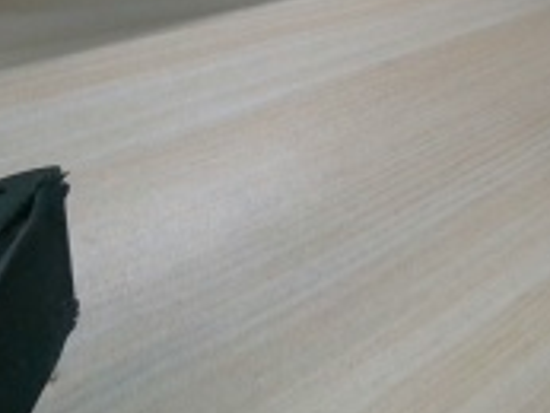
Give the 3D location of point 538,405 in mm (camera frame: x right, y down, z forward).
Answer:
(68, 51, 180)

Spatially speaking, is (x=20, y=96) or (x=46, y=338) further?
(x=20, y=96)

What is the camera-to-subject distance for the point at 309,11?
0.222m

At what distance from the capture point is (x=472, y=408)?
17.3 cm

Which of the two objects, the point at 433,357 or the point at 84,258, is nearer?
the point at 84,258

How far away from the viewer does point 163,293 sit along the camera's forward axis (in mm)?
158

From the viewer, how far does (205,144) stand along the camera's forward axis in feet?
0.593

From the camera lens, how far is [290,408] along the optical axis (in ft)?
0.511

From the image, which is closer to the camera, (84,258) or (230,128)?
(84,258)

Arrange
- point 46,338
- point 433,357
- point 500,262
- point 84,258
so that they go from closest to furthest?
point 46,338 < point 84,258 < point 433,357 < point 500,262

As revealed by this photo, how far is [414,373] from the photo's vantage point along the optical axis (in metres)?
0.172

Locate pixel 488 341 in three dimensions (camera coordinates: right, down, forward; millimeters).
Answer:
(56, 35, 184)

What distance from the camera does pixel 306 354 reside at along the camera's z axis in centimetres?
16.3

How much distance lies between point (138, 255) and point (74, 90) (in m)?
0.048

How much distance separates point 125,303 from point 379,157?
88 millimetres

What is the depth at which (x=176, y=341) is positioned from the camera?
0.503 ft

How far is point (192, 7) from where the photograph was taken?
203mm

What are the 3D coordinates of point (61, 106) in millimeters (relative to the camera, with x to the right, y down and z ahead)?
(-53, -25, 170)

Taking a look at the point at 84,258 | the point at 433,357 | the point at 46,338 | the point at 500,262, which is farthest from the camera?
the point at 500,262

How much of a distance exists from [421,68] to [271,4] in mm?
55

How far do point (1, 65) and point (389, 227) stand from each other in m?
0.110

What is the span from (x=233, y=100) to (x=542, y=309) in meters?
0.105

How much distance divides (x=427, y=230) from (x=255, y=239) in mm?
53
